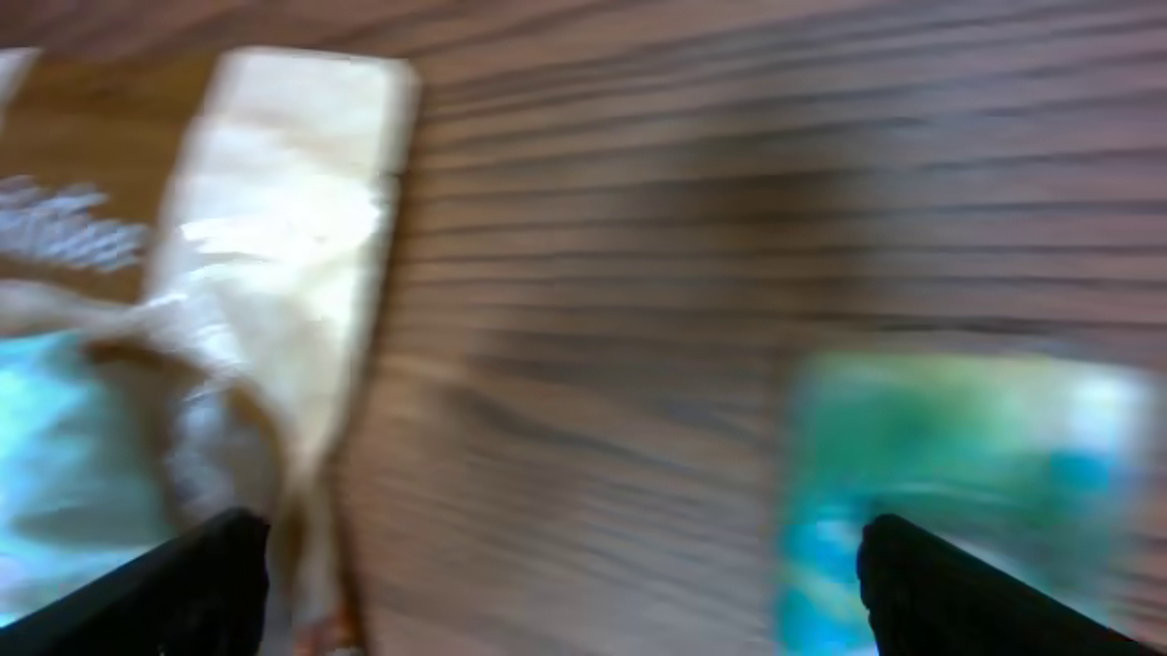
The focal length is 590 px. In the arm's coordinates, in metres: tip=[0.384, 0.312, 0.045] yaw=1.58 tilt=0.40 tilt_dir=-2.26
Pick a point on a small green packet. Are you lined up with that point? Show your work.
Small green packet: pixel (949, 476)
Spot straight below the gripper: (643, 435)
Error right in the picture ≈ 0.057 m
Error up in the picture ≈ 0.009 m (as if seen from straight overhead; perspective puts the point's pixel below the landing spot)
Picture right, in the arm's axes = (cos(yaw), sin(yaw)) = (cos(1.58), sin(1.58)) = (-0.009, 1.000)
Picture up, in the arm's axes = (-sin(yaw), cos(yaw)) = (-1.000, -0.009)
Move = error right × picture right + error up × picture up = 0.057 × (-0.009, 1.000) + 0.009 × (-1.000, -0.009) = (-0.010, 0.057) m
Goal = tip + move = (0.384, 0.312) + (-0.010, 0.057) = (0.374, 0.369) m
Distance to move = √((-0.010)² + 0.057²) = 0.058 m
Lined up (within 0.02 m)? 0.058 ≥ 0.02, so no
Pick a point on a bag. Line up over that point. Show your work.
Bag: pixel (274, 256)
Spot straight below the gripper: (643, 435)
Error right in the picture ≈ -0.079 m
Error up in the picture ≈ 0.044 m
Picture right, in the arm's axes = (cos(yaw), sin(yaw)) = (cos(1.58), sin(1.58)) = (-0.009, 1.000)
Picture up, in the arm's axes = (-sin(yaw), cos(yaw)) = (-1.000, -0.009)
Move = error right × picture right + error up × picture up = -0.079 × (-0.009, 1.000) + 0.044 × (-1.000, -0.009) = (-0.043, -0.079) m
Goal = tip + move = (0.384, 0.312) + (-0.043, -0.079) = (0.341, 0.233) m
Distance to move = √((-0.043)² + (-0.079)²) = 0.090 m
Already lined up (within 0.02 m)? 0.090 ≥ 0.02, so no
